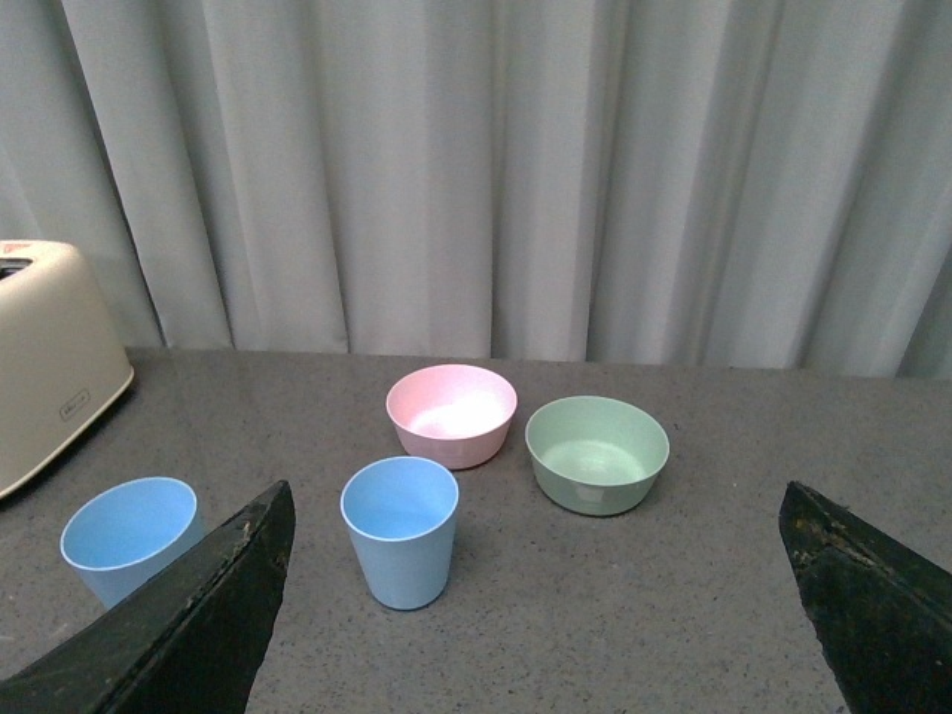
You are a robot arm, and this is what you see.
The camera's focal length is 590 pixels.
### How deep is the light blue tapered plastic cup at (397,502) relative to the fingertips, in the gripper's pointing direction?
Measured along the approach axis, the fingertips are short of the light blue tapered plastic cup at (397,502) by 24.5 cm.

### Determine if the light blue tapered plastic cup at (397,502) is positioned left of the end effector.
Yes.

